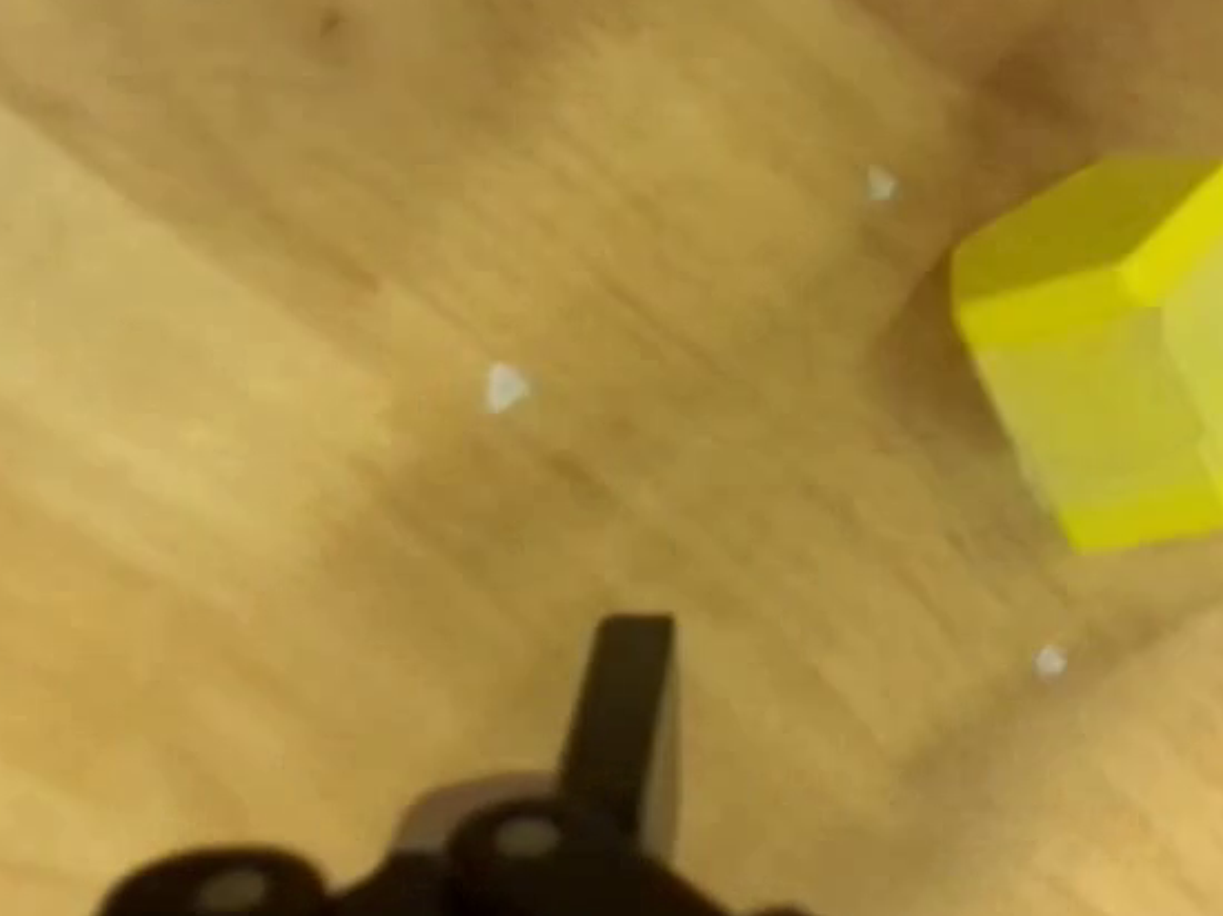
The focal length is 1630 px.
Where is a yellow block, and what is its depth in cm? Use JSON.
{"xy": [1141, 374], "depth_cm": 19.8}
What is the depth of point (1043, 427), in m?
0.210
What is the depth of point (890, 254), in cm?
22.4
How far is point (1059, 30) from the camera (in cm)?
21.7
